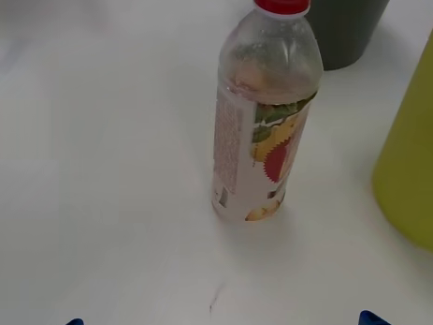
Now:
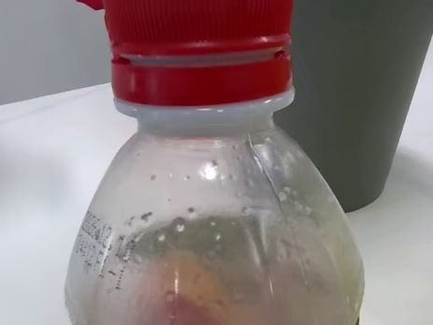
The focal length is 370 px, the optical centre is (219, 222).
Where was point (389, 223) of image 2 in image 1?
[356, 82]
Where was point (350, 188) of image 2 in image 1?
[334, 50]
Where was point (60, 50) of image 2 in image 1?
out of view
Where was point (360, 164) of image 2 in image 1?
[345, 31]
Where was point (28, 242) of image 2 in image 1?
[85, 56]
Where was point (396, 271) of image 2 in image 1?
[349, 114]
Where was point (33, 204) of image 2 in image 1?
[80, 26]
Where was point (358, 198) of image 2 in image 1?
[339, 59]
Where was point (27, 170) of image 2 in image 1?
out of view
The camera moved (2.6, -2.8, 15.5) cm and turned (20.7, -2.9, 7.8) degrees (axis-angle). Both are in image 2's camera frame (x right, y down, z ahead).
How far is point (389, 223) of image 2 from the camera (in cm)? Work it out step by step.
In image 1: (356, 82)
Lens distortion: small
With the camera's turn undone = (356, 82) rotated by (-20.7, 2.9, -7.8) degrees = (356, 203)
Shift in x = 356 − 389 = -33 px
Pixels from centre = 356 − 219 = 137 px
Depth = (focal length × move right − pixels from centre × move ahead) / shift = (370 × 2.6 − 137 × 15.5) / (-33) = (962 − 2123.5) / (-33) = -1161.5 / (-33) = 35.2 cm
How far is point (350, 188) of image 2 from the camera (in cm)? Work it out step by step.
In image 1: (334, 50)
Lens distortion: small
With the camera's turn undone = (334, 50) rotated by (-20.7, 2.9, -7.8) degrees = (329, 179)
Shift in x = 329 − 350 = -21 px
Pixels from centre = 329 − 219 = 110 px
Depth = (focal length × move right − pixels from centre × move ahead) / shift = (370 × 2.6 − 110 × 15.5) / (-21) = (962 − 1705) / (-21) = -743 / (-21) = 35.4 cm
